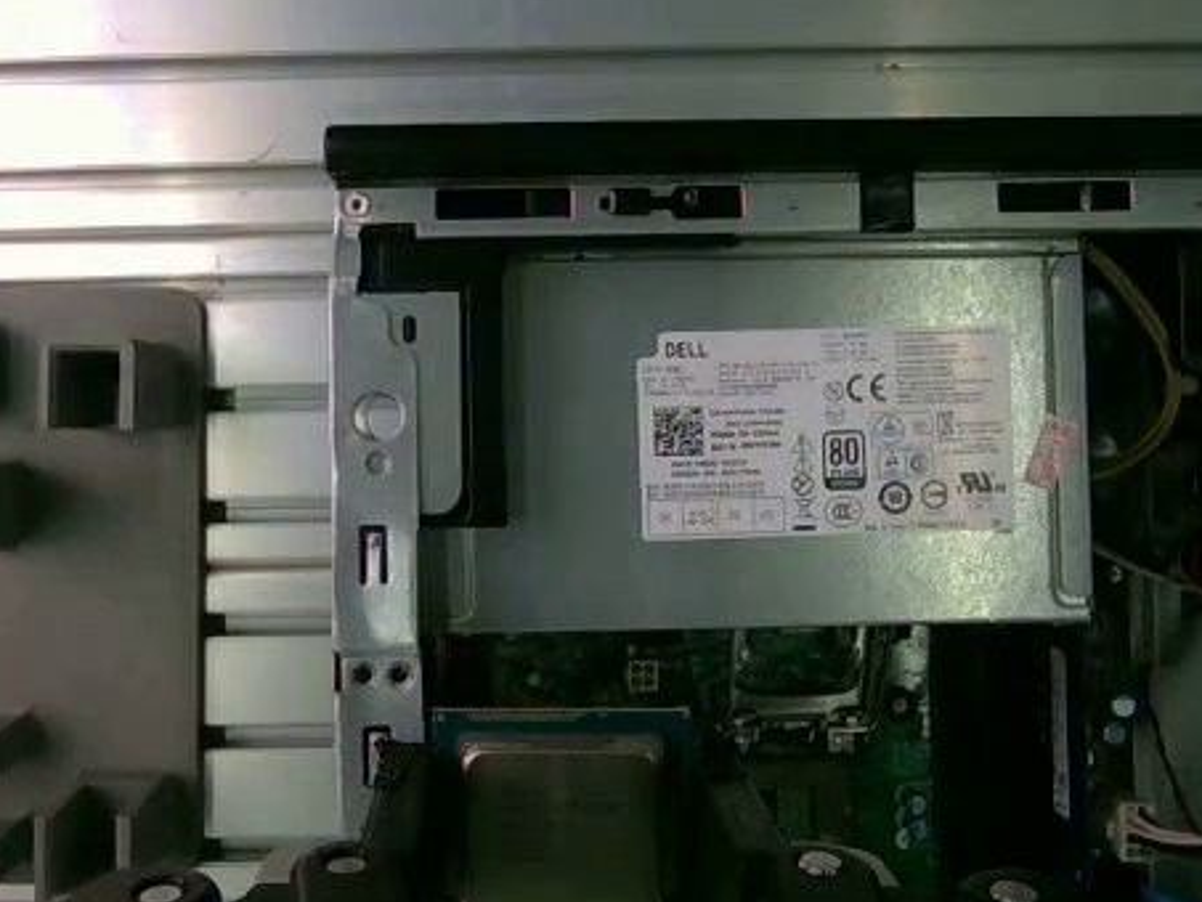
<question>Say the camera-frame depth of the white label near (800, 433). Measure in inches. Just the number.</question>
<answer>8.5</answer>
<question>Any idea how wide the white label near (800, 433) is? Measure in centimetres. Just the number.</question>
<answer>4.2</answer>
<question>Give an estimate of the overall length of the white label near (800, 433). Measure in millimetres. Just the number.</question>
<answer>76</answer>
